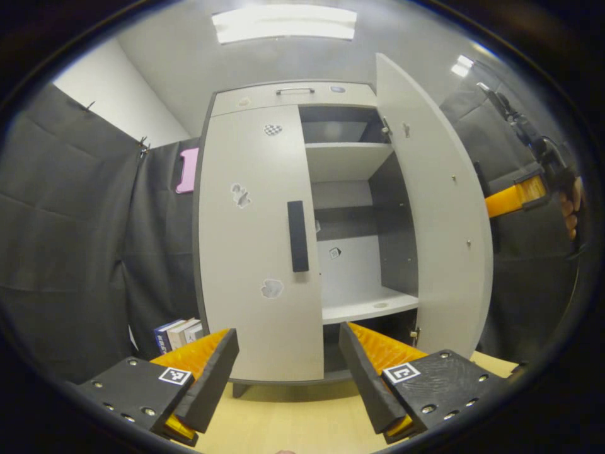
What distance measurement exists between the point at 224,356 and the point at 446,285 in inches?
15.04

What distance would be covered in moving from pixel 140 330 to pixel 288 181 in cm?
112.7

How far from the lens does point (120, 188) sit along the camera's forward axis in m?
0.761

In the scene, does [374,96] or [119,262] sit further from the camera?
[119,262]

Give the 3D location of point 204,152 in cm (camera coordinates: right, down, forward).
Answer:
(-24.7, -22.0, 44.0)

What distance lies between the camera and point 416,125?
31.8cm

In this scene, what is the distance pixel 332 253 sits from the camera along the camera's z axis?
2.235 feet

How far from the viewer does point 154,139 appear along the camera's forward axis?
4.656 ft

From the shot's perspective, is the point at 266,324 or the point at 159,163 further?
the point at 159,163

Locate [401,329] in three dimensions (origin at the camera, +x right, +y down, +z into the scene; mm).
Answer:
(289, 327, 456)

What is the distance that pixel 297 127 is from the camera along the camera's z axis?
455 millimetres

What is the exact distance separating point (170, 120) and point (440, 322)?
282.8cm

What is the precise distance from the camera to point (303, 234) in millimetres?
371

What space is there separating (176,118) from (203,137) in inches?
91.32

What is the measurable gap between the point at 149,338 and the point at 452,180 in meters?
1.375

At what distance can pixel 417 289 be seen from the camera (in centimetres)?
43.2

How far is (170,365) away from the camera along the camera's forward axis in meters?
0.066

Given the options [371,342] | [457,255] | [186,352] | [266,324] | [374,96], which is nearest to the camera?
[186,352]

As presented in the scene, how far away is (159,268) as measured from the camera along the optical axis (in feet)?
2.650

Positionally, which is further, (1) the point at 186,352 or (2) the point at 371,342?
(2) the point at 371,342

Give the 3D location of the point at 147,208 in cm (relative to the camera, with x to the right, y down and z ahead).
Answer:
(-84.9, -12.1, 86.4)

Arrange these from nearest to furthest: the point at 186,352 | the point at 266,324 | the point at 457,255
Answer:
the point at 186,352 < the point at 457,255 < the point at 266,324

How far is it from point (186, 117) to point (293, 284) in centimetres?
269.7
